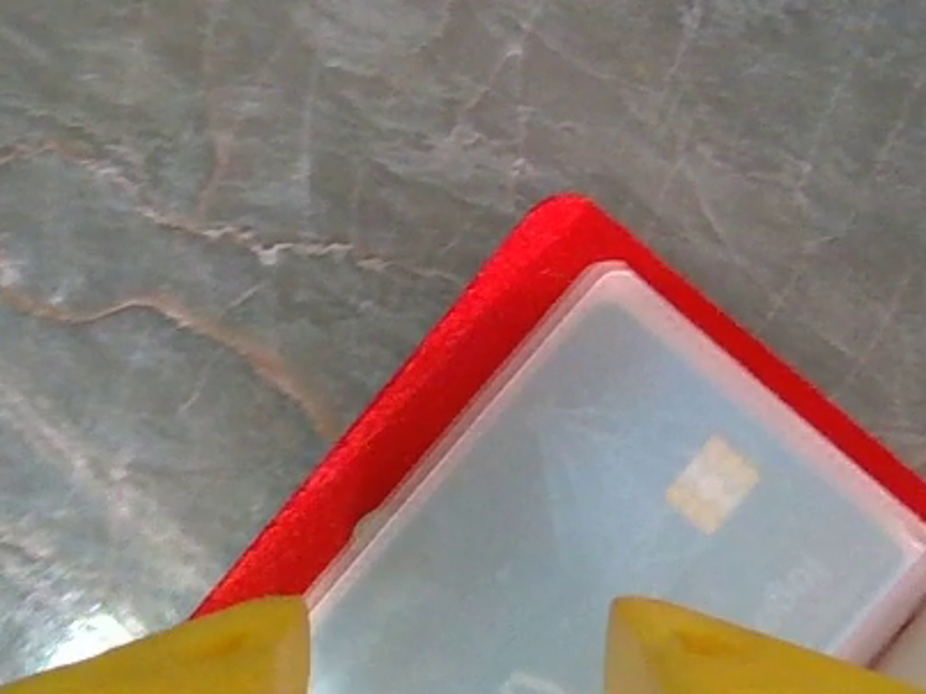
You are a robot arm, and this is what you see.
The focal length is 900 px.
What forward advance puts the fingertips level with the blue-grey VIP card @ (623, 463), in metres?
About 0.030 metres.
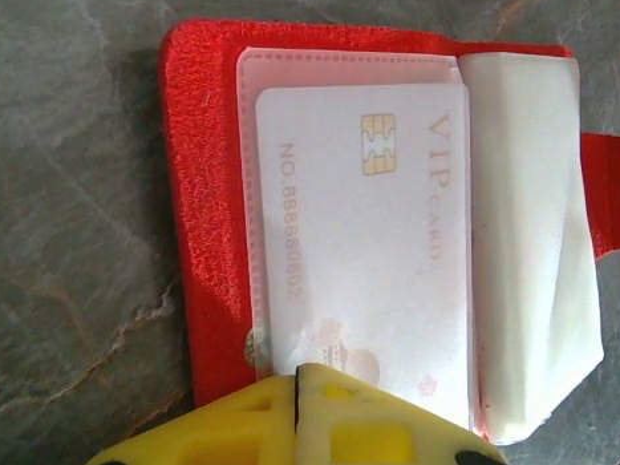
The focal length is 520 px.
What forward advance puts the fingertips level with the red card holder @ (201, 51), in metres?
About 0.009 metres.
